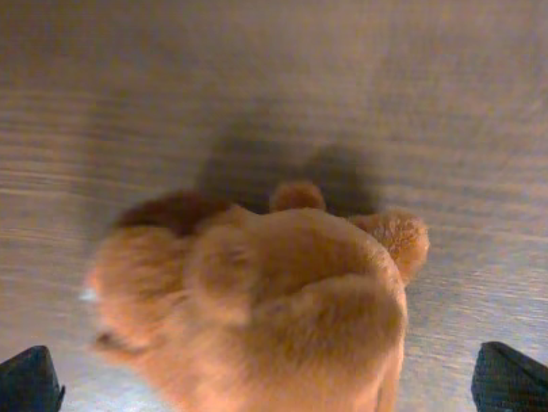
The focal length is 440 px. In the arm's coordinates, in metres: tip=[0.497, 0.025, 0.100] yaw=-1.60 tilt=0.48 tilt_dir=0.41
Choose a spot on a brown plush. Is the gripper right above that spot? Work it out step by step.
Brown plush: pixel (252, 306)
Going straight down, the gripper lands at: (290, 329)
Gap right in the image: about -0.012 m
Gap up in the image: about 0.005 m
Image right, in the arm's axes = (cos(yaw), sin(yaw)) = (cos(-1.60), sin(-1.60)) = (-0.029, -1.000)
Image up, in the arm's axes = (-sin(yaw), cos(yaw)) = (1.000, -0.029)
Move = gap right * image right + gap up * image up = -0.012 * (-0.029, -1.000) + 0.005 * (1.000, -0.029) = (0.005, 0.012) m
Target = tip + move = (0.497, 0.025) + (0.005, 0.012) = (0.502, 0.037) m
Length of the move = sqrt(0.005^2 + 0.012^2) = 0.013 m
Lined up (within 0.02 m)? 0.013 < 0.02, so yes
